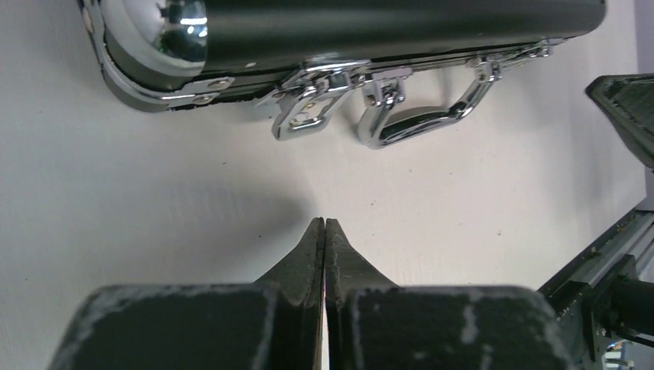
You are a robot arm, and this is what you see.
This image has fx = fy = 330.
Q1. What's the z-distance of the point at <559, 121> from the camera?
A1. 345 mm

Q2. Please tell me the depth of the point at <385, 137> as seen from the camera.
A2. 175 mm

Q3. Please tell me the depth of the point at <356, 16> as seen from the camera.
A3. 89 mm

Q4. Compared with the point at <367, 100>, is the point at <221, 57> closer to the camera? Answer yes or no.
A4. yes

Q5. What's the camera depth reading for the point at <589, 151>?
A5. 402 mm

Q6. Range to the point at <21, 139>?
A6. 96 mm

